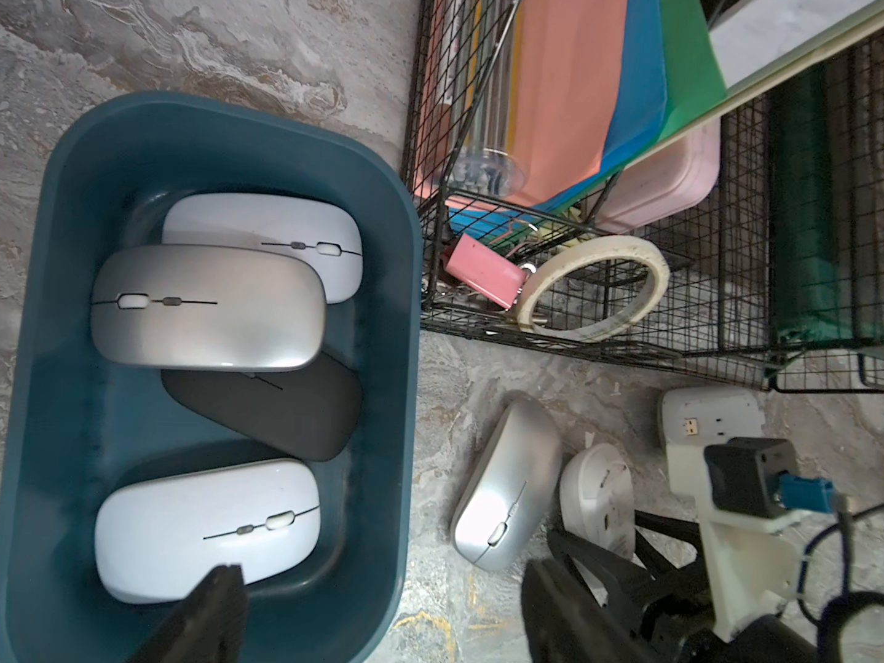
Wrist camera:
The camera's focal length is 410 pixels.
### Hauling the white mouse near (174, 526) over to the grey mouse near (506, 498), which side of the white mouse near (174, 526) is the leading side, left or right?
Options: right | left
right

### In the camera image, the white mouse near (174, 526) is absent from which side of the tape roll: right or left?
Options: left | right
right

### Going from the top of the image toward the bottom, which do you get to later: the white mouse near (174, 526) or the tape roll?
Options: the white mouse | the tape roll
the white mouse

### Which word, left or right, makes 'the tape roll is not to the ___ of the gripper' true from the camera's view?
Options: right | left
left

